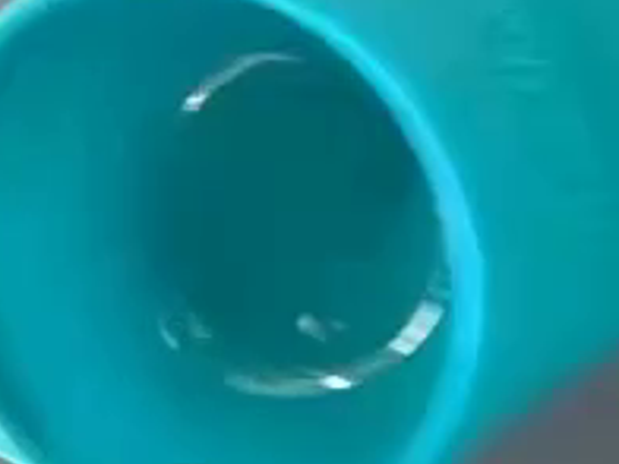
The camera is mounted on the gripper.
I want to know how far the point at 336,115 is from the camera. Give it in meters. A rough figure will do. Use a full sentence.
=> From the viewpoint of this photo, the point at 336,115 is 0.12 m away.
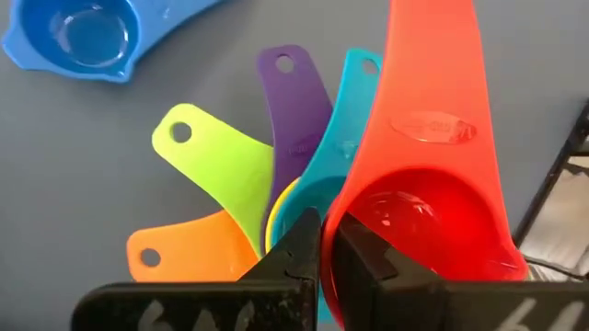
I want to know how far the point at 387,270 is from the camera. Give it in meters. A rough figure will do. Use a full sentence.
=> From the viewpoint of this photo, the point at 387,270 is 0.06 m away.
